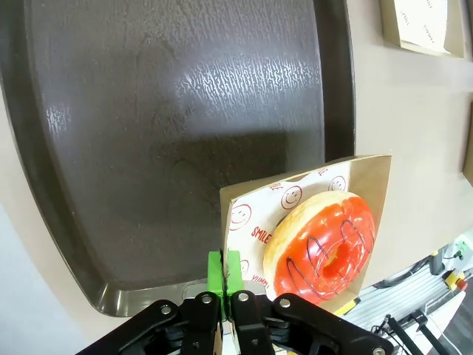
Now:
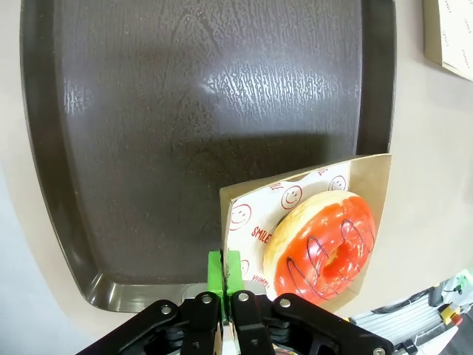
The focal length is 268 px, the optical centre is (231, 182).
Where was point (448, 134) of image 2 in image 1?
[419, 110]
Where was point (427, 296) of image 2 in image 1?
[428, 265]
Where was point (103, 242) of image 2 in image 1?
[104, 254]
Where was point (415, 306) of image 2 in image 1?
[418, 277]
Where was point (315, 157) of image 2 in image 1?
[286, 153]
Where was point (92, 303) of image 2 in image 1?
[102, 312]
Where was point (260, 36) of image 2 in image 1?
[218, 48]
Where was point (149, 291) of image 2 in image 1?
[151, 293]
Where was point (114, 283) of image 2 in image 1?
[120, 291]
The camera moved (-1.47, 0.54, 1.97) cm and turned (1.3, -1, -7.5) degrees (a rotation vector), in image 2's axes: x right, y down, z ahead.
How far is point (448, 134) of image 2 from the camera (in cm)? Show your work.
In image 1: (419, 110)
Lens distortion: too large to triangulate
Estimated depth ≈ 24.1 cm
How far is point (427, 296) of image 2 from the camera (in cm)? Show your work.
In image 1: (428, 265)
Lens distortion: too large to triangulate
Estimated depth ≈ 60.2 cm
